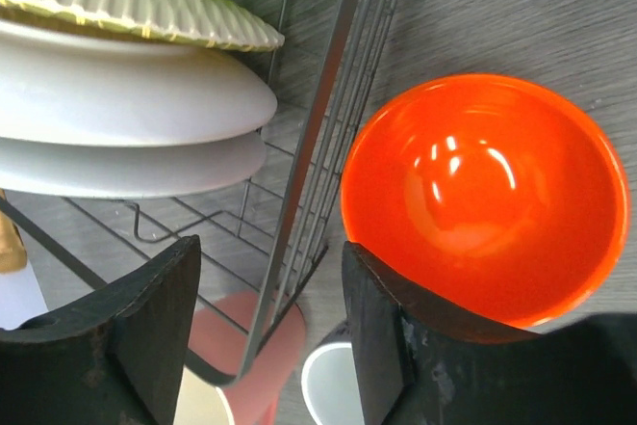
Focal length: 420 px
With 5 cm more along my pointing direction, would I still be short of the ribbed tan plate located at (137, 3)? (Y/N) Y
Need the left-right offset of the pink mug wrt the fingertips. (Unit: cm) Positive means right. -4.2
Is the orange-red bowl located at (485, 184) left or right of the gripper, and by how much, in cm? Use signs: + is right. +10.3
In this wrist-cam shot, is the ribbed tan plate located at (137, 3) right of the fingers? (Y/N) N
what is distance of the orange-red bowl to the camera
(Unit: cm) 19.8
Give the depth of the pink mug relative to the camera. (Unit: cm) 28.0
